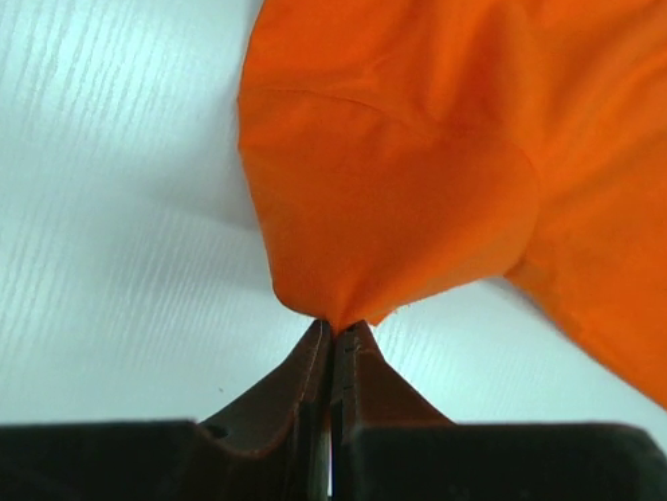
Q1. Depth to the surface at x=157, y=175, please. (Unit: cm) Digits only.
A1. 25.9

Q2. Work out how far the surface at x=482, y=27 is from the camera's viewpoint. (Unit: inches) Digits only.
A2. 11.4

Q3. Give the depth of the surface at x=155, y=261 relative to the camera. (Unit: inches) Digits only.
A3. 10.4

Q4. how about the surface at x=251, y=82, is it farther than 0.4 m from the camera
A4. no

